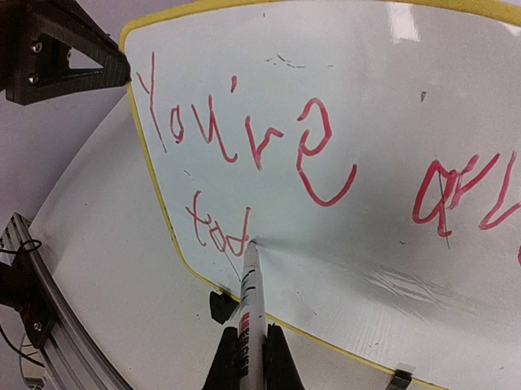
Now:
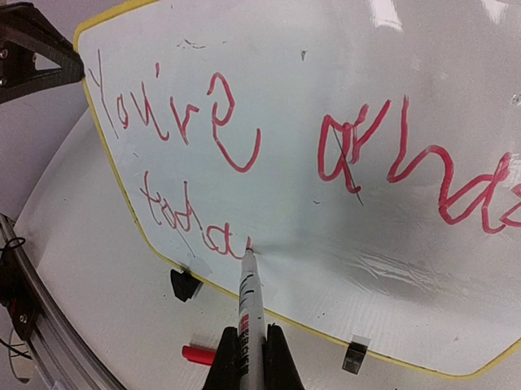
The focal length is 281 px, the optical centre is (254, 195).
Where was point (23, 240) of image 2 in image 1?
[39, 244]
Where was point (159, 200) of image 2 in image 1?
[208, 222]
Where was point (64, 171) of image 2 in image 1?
[86, 173]
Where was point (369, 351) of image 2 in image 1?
[414, 378]
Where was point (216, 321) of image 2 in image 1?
hidden
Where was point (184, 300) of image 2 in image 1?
[222, 322]
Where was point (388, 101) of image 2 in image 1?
[498, 154]
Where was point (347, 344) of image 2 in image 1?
[392, 371]
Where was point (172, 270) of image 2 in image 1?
[212, 292]
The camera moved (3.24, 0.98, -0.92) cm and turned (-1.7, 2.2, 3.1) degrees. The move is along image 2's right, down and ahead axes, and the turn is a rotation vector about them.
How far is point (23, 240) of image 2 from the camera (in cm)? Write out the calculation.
Same point in image 1: (39, 244)
Lens distortion: too large to triangulate
Depth by eye: about 37.8 cm
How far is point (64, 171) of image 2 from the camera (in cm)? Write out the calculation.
Same point in image 1: (86, 173)
Lens distortion: too large to triangulate
Depth by eye: about 42.9 cm
